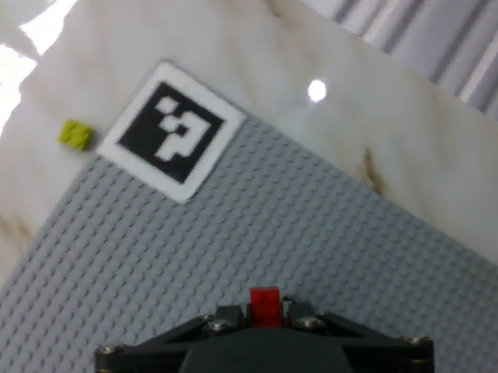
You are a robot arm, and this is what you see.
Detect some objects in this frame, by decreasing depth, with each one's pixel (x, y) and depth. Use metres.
1. black and white marker: [174, 131]; 0.300 m
2. lime green lego brick: [74, 134]; 0.289 m

